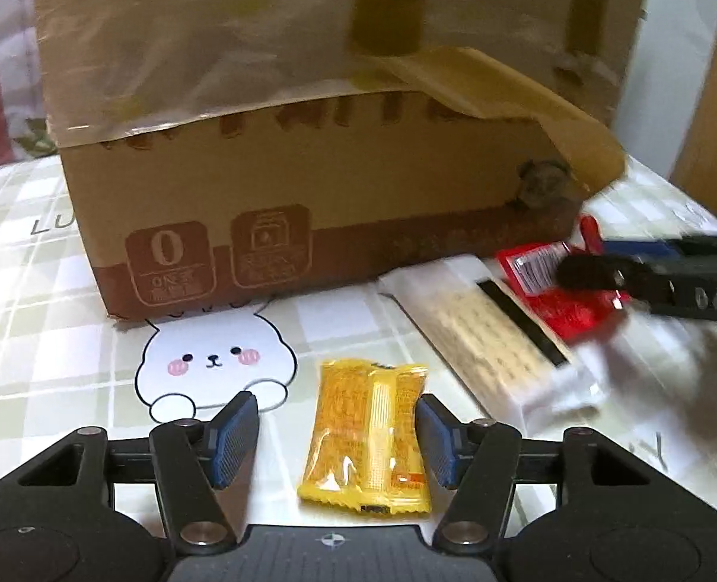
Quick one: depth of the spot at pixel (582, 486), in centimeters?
7.0 cm
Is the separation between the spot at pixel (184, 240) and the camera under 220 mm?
yes
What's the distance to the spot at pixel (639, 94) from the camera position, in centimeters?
83.6 cm
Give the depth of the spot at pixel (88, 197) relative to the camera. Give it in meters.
0.142 m
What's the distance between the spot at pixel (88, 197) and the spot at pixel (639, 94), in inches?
44.8 in
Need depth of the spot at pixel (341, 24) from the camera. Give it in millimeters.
137 mm
